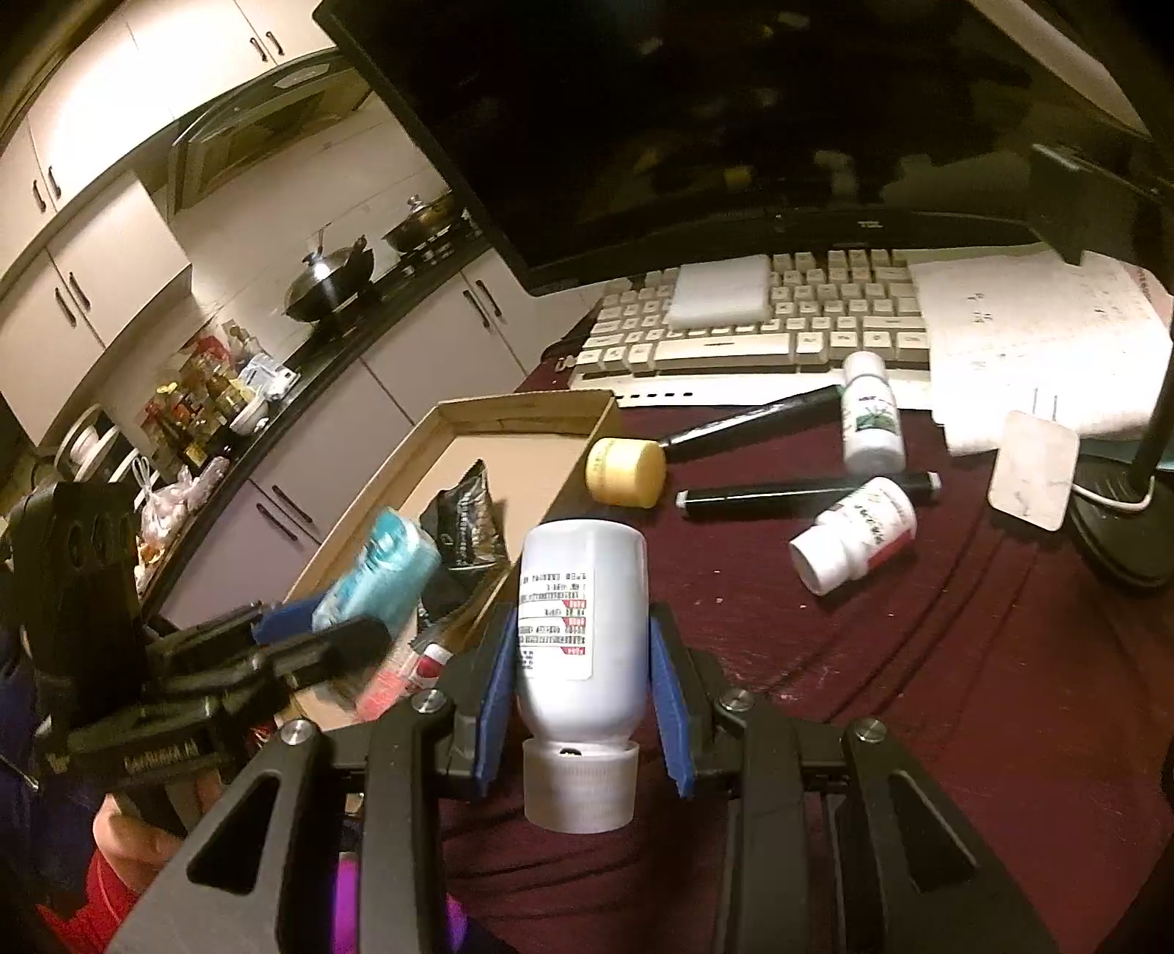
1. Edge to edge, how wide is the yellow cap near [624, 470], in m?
0.049 m.
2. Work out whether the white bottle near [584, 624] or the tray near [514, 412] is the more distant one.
The tray.
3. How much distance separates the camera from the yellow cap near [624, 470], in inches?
9.9 in.
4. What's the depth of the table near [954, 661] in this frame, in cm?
13.4 cm.
